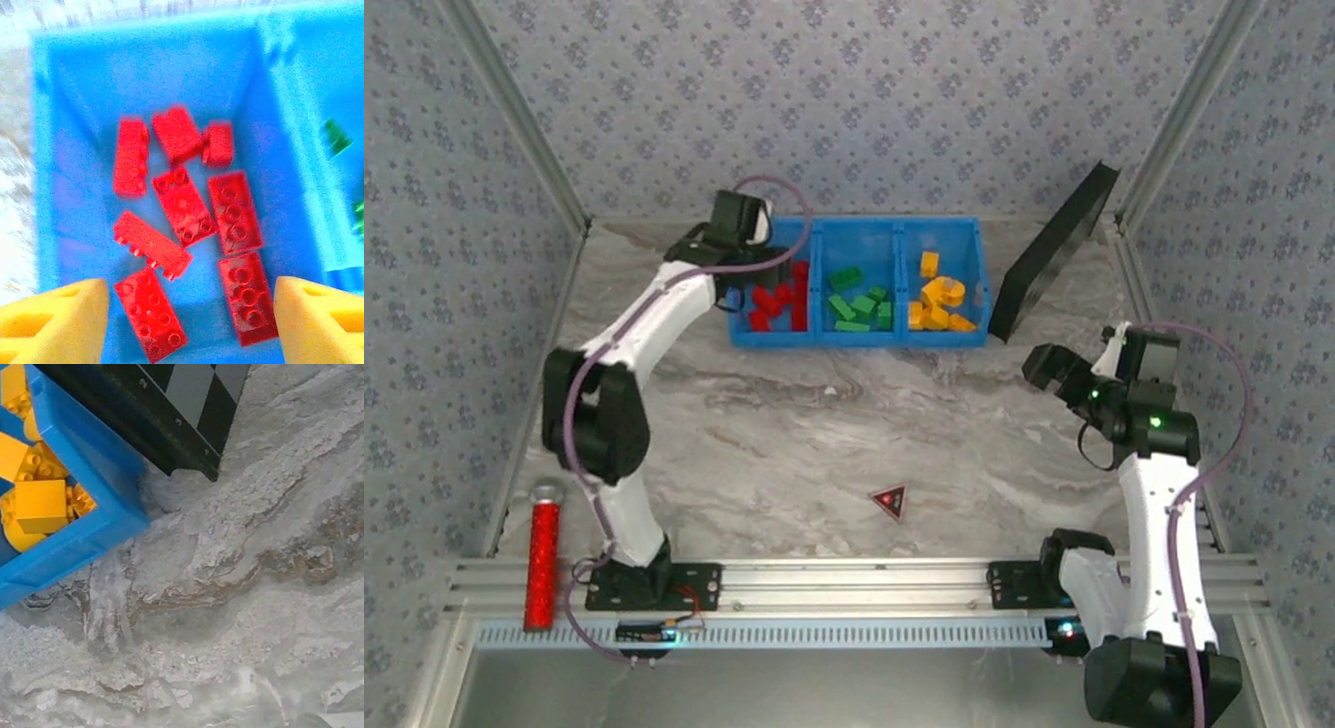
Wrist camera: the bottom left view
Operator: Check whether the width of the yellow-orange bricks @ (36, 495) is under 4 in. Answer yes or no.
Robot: yes
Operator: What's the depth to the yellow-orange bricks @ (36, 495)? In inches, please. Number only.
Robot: 13.4
